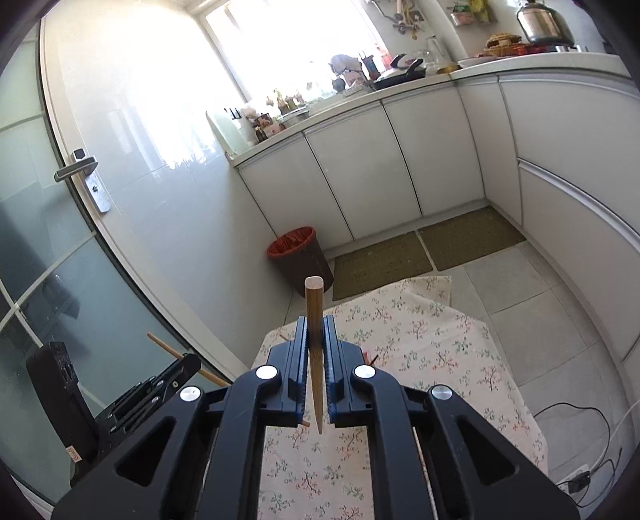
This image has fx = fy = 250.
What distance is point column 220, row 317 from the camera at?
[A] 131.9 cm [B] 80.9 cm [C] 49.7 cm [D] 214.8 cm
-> B
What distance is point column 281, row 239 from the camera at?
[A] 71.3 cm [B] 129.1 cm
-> B
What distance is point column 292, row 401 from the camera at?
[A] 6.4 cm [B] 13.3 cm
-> A
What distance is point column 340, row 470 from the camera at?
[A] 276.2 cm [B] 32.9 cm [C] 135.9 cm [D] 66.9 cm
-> B
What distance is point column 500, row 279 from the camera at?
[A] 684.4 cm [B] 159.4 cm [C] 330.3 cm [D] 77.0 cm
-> D
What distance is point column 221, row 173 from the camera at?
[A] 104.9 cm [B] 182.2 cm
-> A
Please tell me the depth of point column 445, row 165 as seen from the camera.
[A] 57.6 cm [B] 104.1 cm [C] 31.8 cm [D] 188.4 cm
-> B
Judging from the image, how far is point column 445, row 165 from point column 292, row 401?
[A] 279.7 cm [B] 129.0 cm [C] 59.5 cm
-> B
